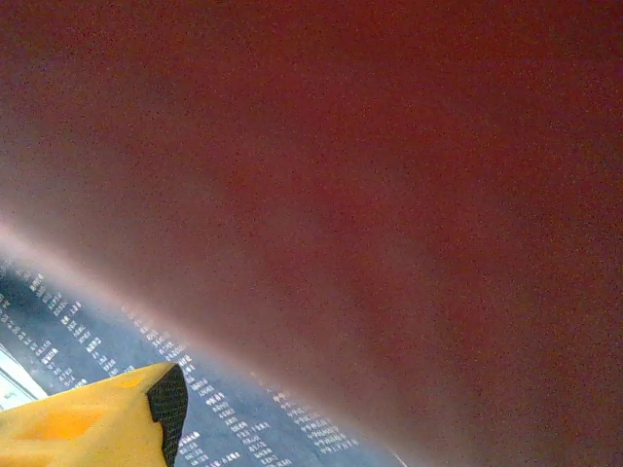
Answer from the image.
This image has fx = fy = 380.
measured depth of the spot at pixel (274, 144): 0.091 m
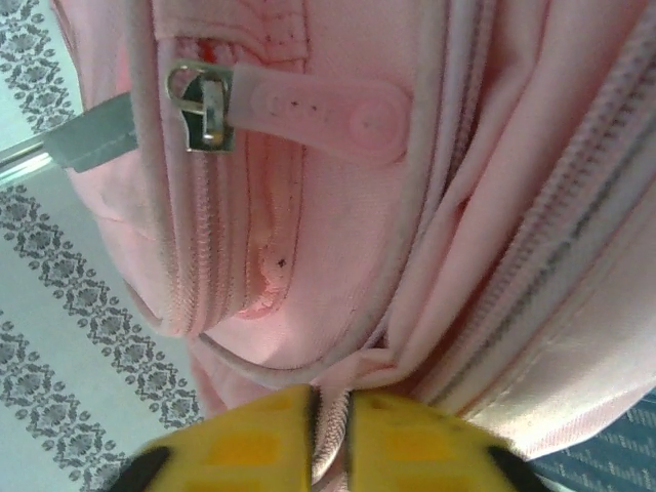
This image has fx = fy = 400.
measured depth of the spot at pixel (175, 151): 0.093 m
